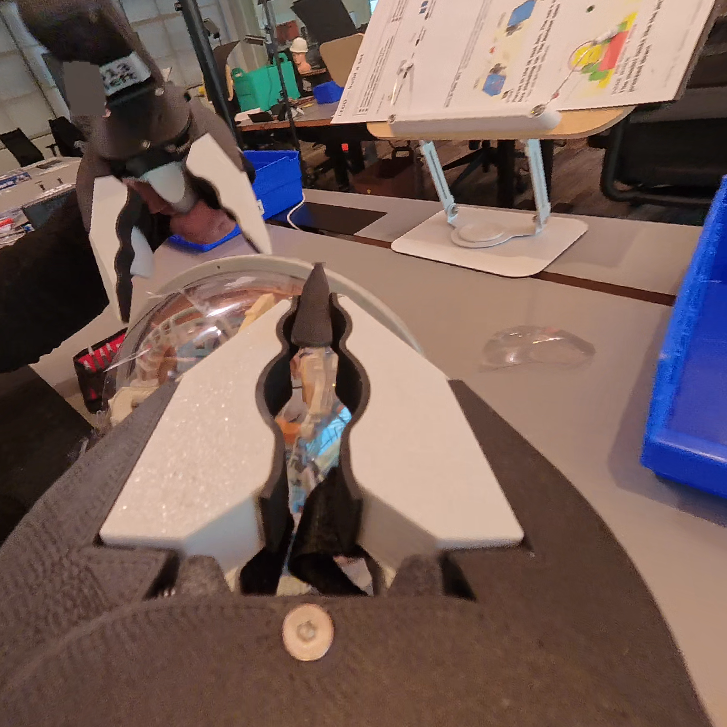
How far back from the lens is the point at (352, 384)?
About 10.3 cm.
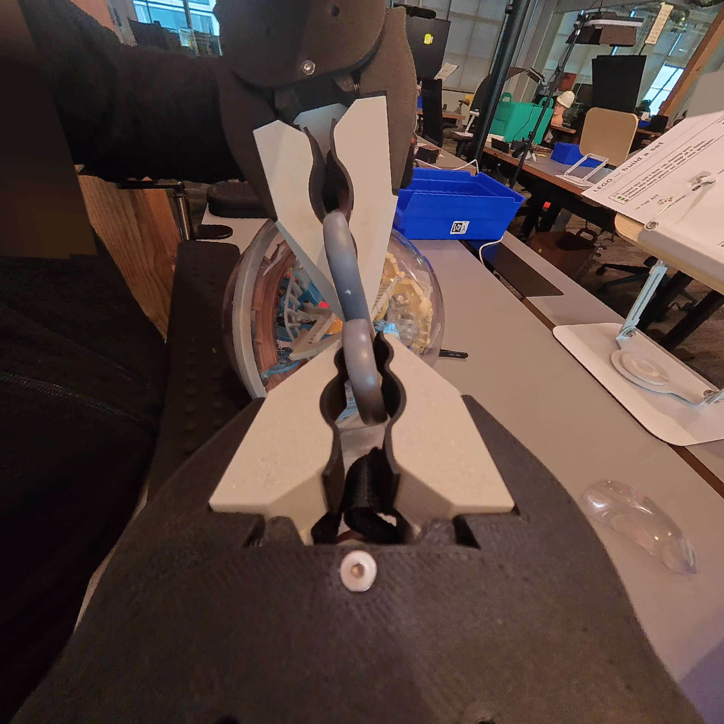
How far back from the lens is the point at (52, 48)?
About 23.2 cm.
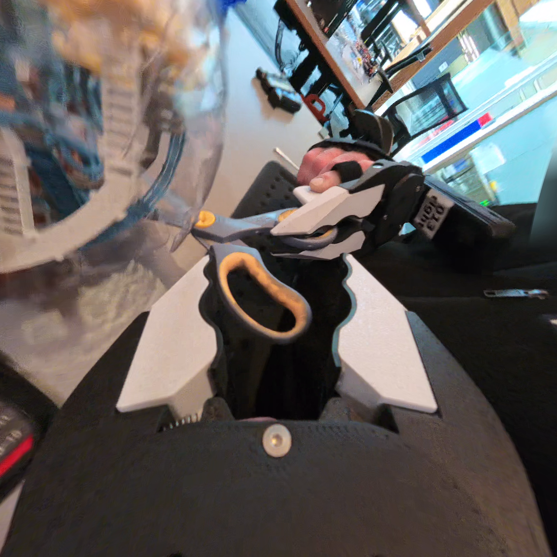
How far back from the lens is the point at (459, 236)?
About 19.6 cm.
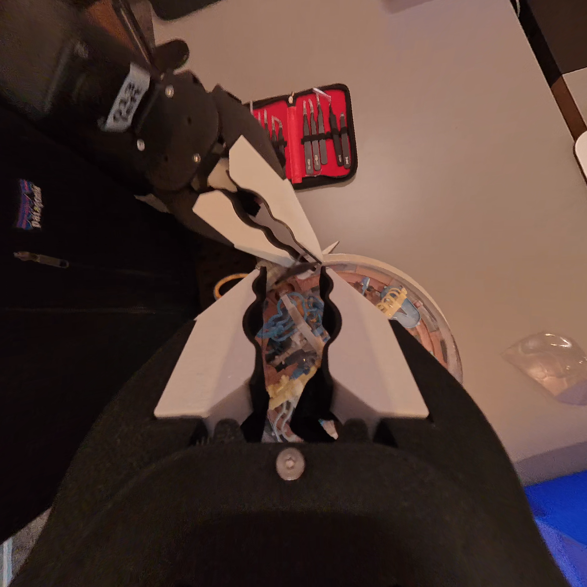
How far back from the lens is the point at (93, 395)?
About 22.0 cm.
